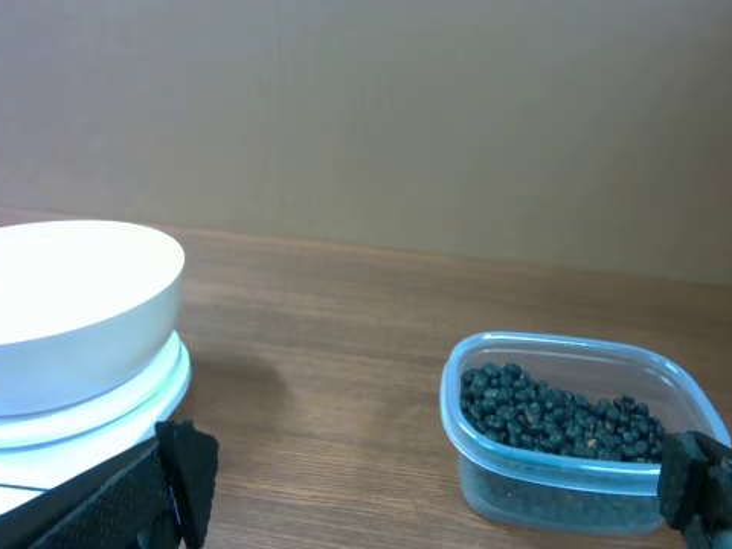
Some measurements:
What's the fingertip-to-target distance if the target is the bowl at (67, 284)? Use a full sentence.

The Euclidean distance from the gripper fingertips to the bowl at (67, 284) is 391 millimeters.

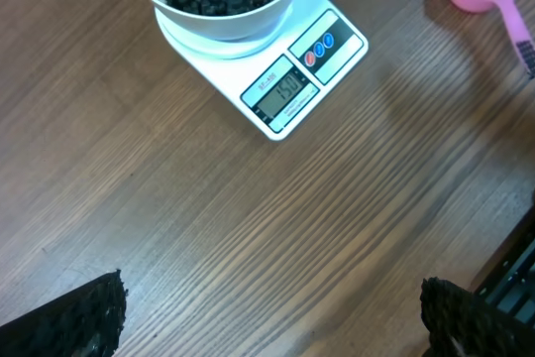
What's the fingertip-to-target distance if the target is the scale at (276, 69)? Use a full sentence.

The Euclidean distance from the gripper fingertips to the scale is 277 millimeters.

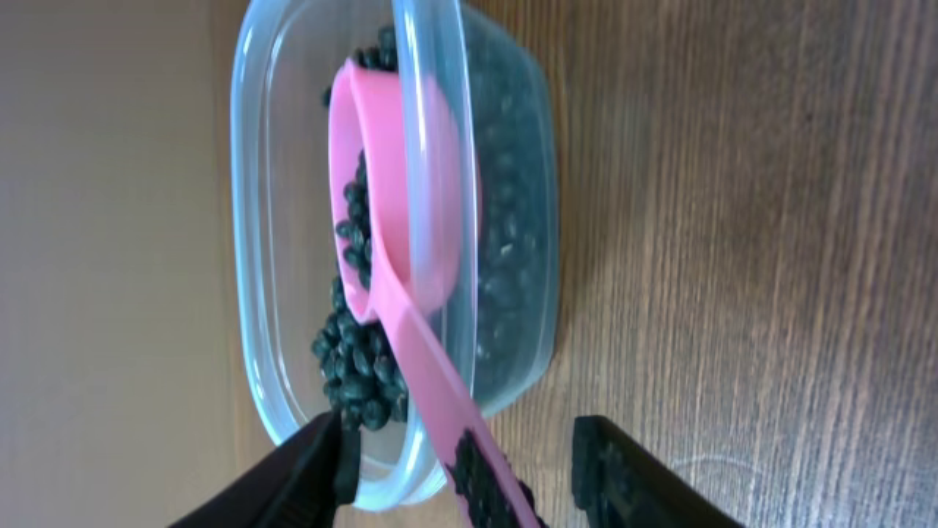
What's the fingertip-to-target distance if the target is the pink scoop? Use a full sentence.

The Euclidean distance from the gripper fingertips to the pink scoop is 77 millimeters.

